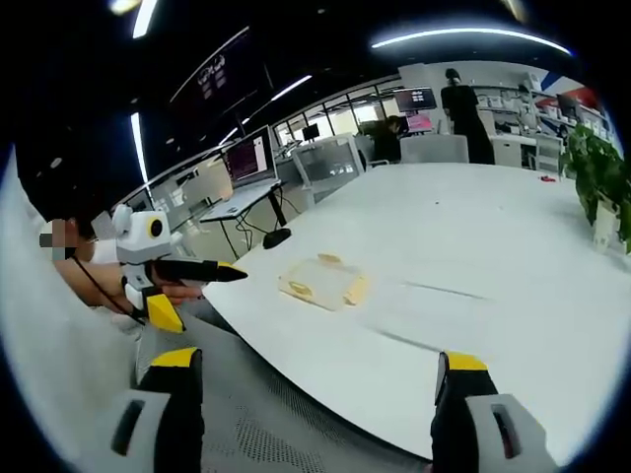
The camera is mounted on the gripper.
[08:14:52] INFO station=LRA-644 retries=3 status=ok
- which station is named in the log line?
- the station in the log line is LRA-644.
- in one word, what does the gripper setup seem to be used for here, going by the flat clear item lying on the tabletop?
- manipulation
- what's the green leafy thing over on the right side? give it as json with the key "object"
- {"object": "plant"}
- whether the container at <320, 283> is farther from the viewer than pixel <322, 170>
Answer in JSON.
- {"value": false}
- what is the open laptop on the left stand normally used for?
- it's normally used for computing work like typing, browsing or running programs.
